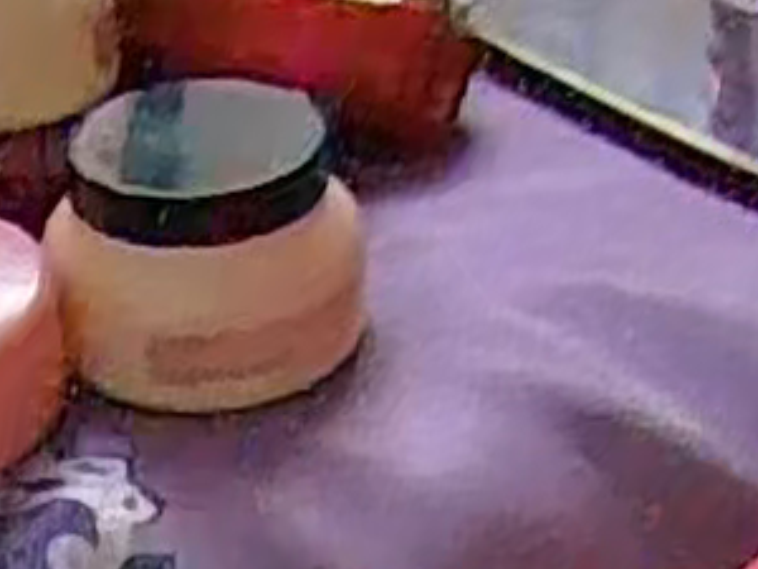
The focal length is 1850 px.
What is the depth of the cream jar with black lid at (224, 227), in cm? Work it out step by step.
Edge pixels: (205, 78), (203, 416)
Actual span ≈ 9.2 cm
Span in the image = √((205 - 203)² + (416 - 78)²) = 338 px
Distance from the camera = focal length · actual span / span in the image = 1850 · 9.2 / 338 = 50.4 cm
